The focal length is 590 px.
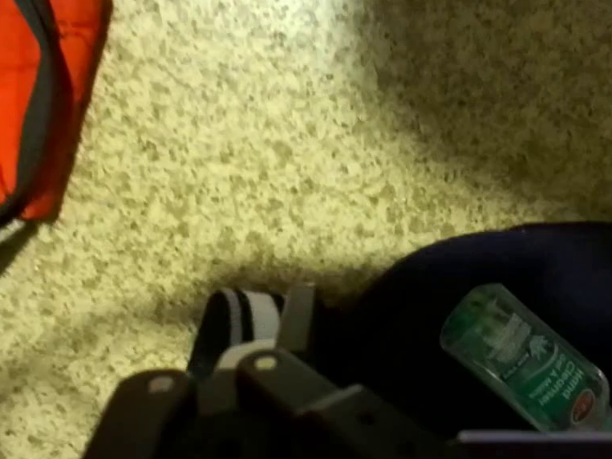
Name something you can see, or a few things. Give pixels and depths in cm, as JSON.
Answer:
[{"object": "green bottle", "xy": [524, 353], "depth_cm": 24.7}]

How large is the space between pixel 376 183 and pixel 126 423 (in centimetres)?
19.8

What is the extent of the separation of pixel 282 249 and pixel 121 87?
101 millimetres

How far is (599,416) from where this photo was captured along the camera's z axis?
25.8cm

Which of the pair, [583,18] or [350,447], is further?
[583,18]

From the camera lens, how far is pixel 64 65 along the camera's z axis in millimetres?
253

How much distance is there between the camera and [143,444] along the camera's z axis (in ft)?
0.31

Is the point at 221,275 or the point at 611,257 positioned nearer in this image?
the point at 611,257

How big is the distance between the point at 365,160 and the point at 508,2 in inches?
3.76

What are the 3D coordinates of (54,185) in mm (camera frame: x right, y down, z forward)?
(-108, -19, 270)

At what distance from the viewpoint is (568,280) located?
0.26 meters

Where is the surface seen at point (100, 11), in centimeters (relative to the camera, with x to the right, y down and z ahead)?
(-8.3, -8.9, 25.4)

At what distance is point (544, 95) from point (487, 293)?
98 mm

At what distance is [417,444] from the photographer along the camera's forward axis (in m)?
0.08

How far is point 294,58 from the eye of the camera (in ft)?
0.88

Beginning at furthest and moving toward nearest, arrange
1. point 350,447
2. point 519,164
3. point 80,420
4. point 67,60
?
point 80,420
point 519,164
point 67,60
point 350,447

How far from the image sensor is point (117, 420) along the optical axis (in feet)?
0.33

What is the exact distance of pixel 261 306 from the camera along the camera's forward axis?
262 mm
